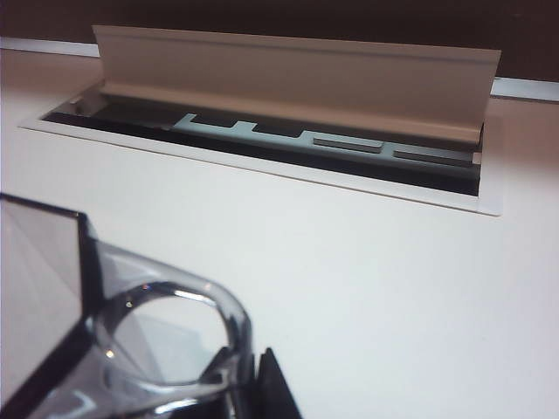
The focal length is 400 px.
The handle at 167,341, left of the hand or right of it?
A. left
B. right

A

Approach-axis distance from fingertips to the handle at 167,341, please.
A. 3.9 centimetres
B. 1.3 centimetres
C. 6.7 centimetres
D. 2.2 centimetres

C

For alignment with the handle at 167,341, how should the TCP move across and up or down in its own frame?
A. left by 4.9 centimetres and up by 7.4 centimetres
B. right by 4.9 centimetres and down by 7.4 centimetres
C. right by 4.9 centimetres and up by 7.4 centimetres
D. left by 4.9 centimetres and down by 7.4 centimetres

D

